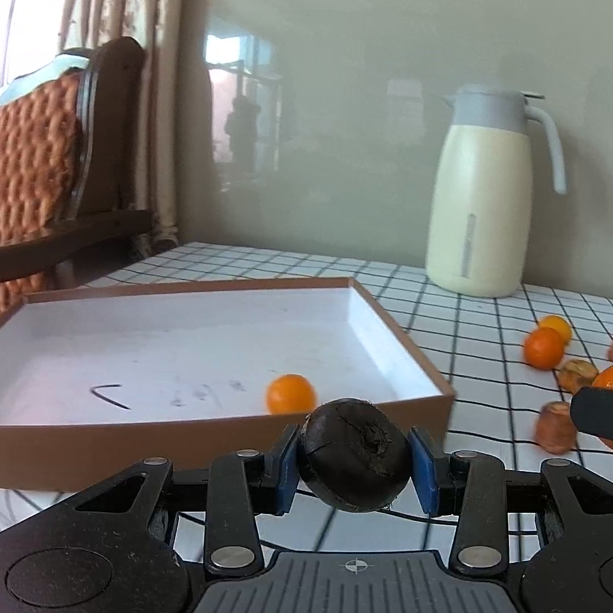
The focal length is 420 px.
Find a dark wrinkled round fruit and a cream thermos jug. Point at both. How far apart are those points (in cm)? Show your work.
Dark wrinkled round fruit: at (355, 462), depth ≈ 12.5 cm
Cream thermos jug: at (480, 220), depth ≈ 48.2 cm
Gap across the image ≈ 23.2 cm
Depth gap = 48.2 − 12.5 = 35.7 cm
Total distance = √(gap across the image² + depth gap²) = √(23.2² + 35.7²) = 42.6 cm
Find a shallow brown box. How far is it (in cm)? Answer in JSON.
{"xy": [186, 361], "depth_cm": 31.9}
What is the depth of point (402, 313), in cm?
45.8
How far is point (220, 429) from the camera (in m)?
0.186
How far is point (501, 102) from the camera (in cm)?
43.3
